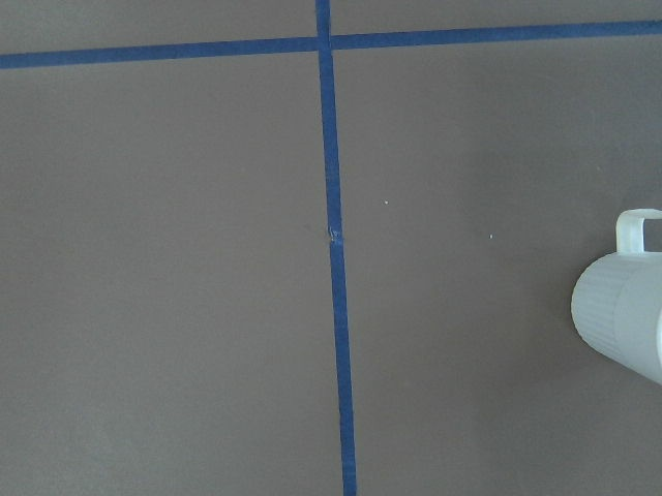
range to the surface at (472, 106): 33.8 cm.
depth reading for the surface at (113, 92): 33.4 cm.
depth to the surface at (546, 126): 34.0 cm.
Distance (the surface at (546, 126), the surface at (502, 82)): 4.5 cm.
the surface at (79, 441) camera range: 34.7 cm.
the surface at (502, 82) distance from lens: 33.8 cm.
